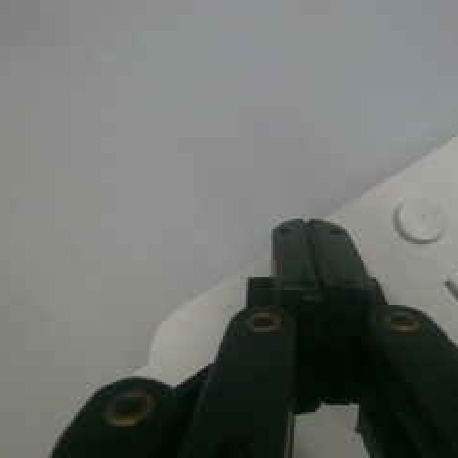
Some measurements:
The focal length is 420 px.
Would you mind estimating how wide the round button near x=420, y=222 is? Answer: about 0.014 metres
